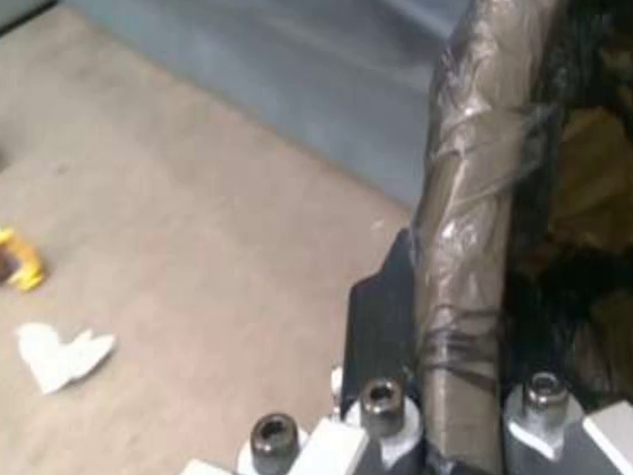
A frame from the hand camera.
| point (x=219, y=248) distance to camera | 29.0 inches |
| front-most of point (x=224, y=244), point (x=163, y=20) | Point (x=224, y=244) |
| estimated depth of point (x=184, y=76) | 40.8 inches |
| point (x=144, y=327) ↔ point (x=163, y=20) distance | 18.8 inches |
| farther item, point (x=42, y=474) vs point (x=144, y=327) | Point (x=144, y=327) |
| measured distance point (x=184, y=76) to point (x=224, y=244) | 15.2 inches |
